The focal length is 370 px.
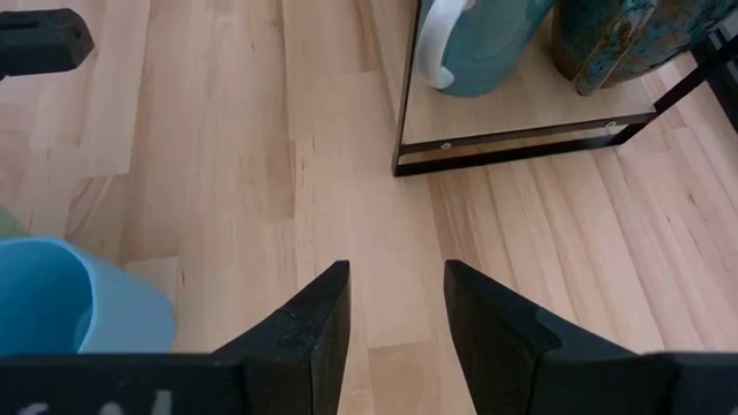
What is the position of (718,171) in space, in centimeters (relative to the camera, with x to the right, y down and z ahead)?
(29.6, -3.4, 31.2)

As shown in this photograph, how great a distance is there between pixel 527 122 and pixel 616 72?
6.2 centimetres

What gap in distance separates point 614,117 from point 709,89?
0.503 ft

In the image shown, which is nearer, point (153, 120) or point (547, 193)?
point (547, 193)

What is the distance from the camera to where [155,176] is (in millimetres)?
316

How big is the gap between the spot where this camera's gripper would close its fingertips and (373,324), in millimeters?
174

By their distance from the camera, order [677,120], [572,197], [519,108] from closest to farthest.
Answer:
[519,108], [572,197], [677,120]

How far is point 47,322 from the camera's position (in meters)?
0.243

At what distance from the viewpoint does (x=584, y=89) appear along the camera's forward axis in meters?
0.220

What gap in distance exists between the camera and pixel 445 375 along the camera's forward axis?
258 mm

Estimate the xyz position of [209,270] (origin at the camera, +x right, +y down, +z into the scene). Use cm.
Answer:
(-12.1, 4.5, 28.7)

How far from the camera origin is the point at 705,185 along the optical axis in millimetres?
307

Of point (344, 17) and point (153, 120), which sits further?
point (344, 17)

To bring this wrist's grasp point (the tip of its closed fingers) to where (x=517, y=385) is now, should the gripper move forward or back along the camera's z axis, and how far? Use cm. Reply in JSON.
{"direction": "back", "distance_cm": 4.3}

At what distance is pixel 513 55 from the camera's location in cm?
25.5

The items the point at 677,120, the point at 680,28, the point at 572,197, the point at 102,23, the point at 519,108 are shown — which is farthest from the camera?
the point at 102,23

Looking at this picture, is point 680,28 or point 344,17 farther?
point 344,17

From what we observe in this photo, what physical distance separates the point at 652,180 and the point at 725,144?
0.080m

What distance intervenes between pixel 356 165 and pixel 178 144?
0.522 feet

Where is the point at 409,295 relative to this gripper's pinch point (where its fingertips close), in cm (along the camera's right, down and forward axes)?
(2.1, 4.4, 16.9)

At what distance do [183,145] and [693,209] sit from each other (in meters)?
0.430

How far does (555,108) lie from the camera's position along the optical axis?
0.278 m

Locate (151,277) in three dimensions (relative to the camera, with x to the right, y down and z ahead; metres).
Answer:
(-0.165, 0.051, 0.285)

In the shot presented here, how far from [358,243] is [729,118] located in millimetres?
349

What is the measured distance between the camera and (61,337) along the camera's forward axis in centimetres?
25.3

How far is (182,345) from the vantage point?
26.7cm

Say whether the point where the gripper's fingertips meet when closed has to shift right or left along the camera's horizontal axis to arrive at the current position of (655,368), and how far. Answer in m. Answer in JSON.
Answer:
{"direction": "right", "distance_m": 0.020}
